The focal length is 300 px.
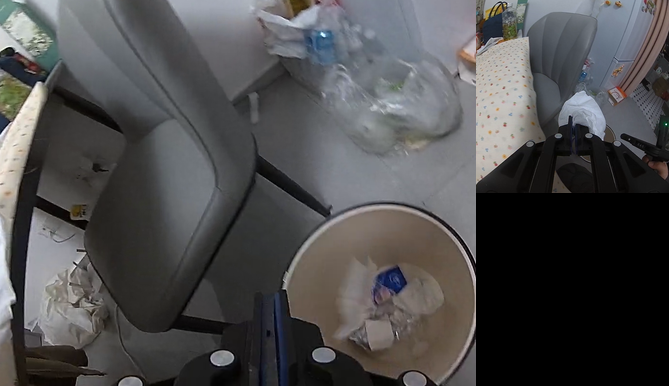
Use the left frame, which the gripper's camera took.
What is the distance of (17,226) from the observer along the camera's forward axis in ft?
0.870

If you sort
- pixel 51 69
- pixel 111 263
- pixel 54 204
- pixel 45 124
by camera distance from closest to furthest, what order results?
pixel 45 124 < pixel 111 263 < pixel 51 69 < pixel 54 204

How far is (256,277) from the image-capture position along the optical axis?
859 mm

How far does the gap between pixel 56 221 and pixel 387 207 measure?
57.69 inches

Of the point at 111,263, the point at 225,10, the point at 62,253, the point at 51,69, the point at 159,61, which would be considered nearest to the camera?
the point at 159,61

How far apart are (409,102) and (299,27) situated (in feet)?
1.133

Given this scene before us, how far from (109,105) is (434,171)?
2.818ft

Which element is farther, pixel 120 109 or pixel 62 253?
pixel 62 253

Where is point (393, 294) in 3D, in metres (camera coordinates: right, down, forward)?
(0.263, 0.170, 0.433)

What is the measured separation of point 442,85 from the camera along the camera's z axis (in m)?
0.506

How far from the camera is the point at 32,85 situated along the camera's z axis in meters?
0.539

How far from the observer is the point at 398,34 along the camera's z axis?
662mm

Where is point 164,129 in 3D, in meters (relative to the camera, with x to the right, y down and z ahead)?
(-0.169, -0.147, 0.662)

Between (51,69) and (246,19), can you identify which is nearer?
(51,69)

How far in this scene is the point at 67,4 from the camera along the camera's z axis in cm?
48.4

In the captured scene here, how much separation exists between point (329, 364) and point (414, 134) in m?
0.766

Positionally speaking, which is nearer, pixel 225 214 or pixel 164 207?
pixel 225 214

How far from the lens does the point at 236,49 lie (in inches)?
41.57

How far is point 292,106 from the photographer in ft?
3.562

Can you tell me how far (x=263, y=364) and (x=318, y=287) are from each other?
34.7 cm

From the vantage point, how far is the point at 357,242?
0.384m

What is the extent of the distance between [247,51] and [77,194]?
935mm

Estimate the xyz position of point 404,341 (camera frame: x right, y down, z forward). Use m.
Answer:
(0.277, 0.245, 0.394)
